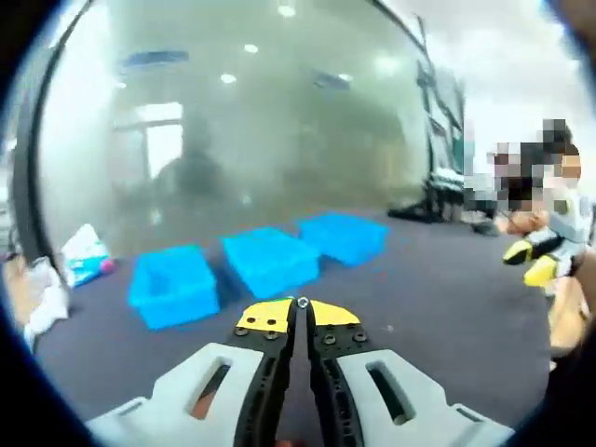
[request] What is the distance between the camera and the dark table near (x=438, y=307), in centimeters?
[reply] 20.3 centimeters or so.
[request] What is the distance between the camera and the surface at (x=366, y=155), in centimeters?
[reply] 78.7 centimeters or so.
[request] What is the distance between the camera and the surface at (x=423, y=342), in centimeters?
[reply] 15.5 centimeters or so.
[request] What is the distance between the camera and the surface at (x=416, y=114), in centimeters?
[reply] 104.2 centimeters or so.
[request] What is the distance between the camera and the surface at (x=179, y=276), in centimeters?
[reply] 23.8 centimeters or so.
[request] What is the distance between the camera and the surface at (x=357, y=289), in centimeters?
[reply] 27.9 centimeters or so.
